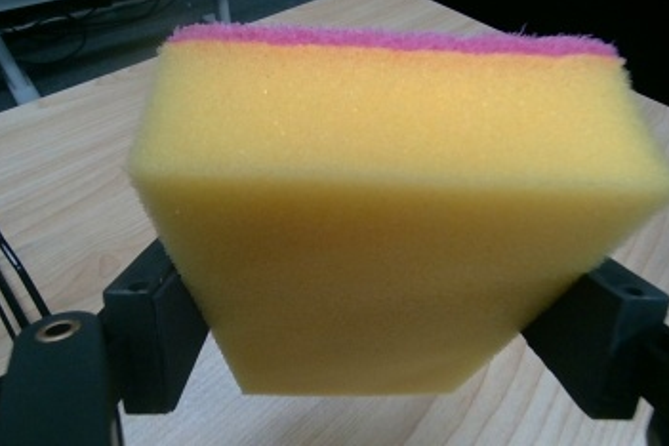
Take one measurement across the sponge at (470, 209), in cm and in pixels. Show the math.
True size ≈ 6.0 cm
Edge pixels: (147, 209), (654, 209)
Size in the image = 654 − 147 = 507 px
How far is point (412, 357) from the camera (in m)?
0.09
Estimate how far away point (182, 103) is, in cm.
4.7
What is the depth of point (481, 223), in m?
0.05
